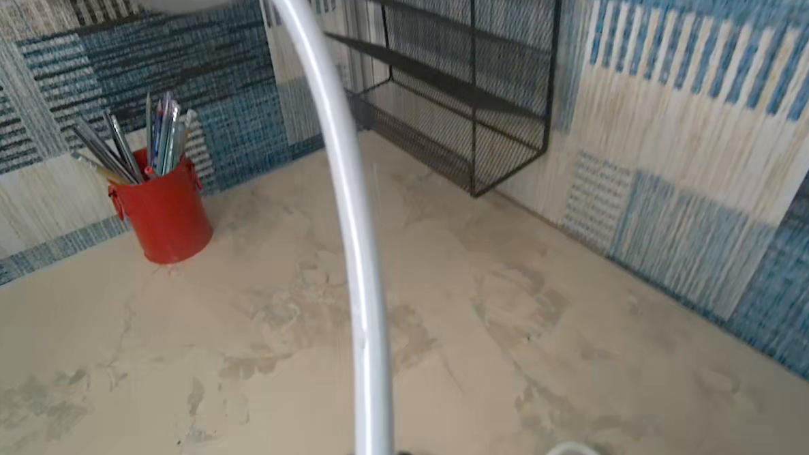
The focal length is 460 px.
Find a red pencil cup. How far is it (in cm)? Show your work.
Location: (160, 207)
Edges: (151, 179), (184, 259)
Size in the image = √((184 - 151)² + (259 - 179)²) = 87 px
True size ≈ 11.0 cm
Depth = focal length · true size / size in the image = 460 · 11.0 / 87 = 58.2 cm
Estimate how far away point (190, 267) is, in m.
0.60
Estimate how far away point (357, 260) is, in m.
0.08
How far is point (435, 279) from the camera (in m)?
0.54
